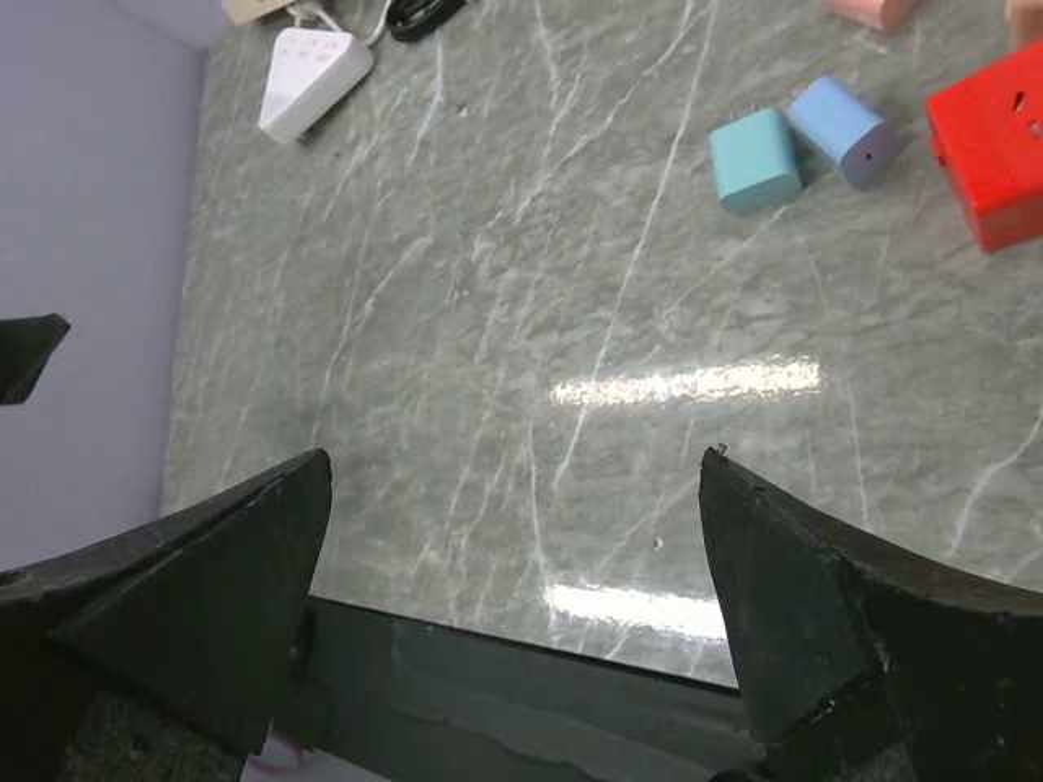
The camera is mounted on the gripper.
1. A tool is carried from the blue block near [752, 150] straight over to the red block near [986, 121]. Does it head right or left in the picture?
Right
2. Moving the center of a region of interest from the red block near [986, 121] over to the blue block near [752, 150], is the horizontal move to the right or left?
Left
